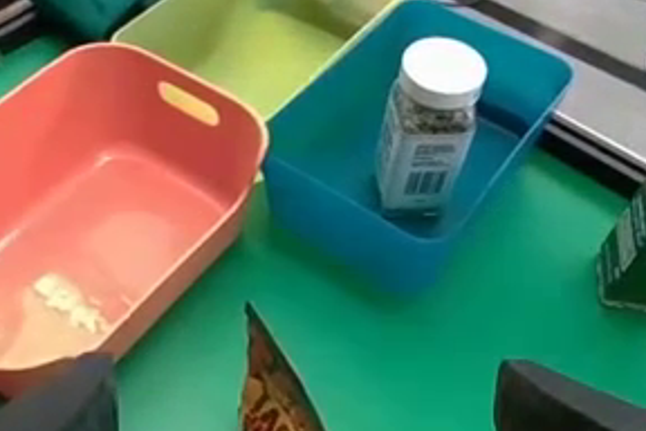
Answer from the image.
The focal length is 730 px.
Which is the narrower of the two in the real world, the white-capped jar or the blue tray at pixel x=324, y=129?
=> white-capped jar
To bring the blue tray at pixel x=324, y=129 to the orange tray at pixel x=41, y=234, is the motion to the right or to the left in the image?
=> left
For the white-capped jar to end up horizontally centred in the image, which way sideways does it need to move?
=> left
